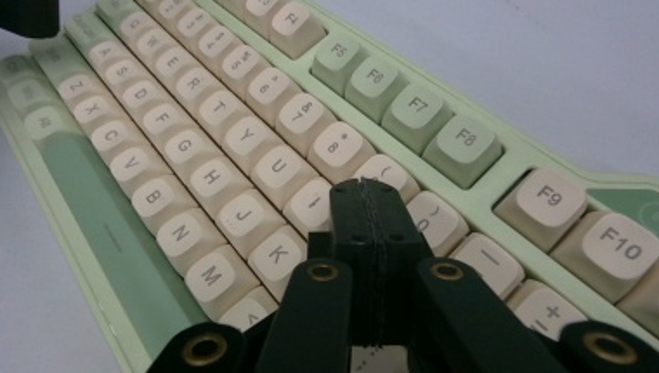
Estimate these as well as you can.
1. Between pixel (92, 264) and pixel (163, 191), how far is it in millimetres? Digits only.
34
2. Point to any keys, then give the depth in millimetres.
(221, 134), 140 millimetres
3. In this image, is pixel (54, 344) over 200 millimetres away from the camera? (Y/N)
N.
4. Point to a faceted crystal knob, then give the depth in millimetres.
No faceted crystal knob in this image.
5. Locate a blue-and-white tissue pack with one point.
Blue-and-white tissue pack not found.
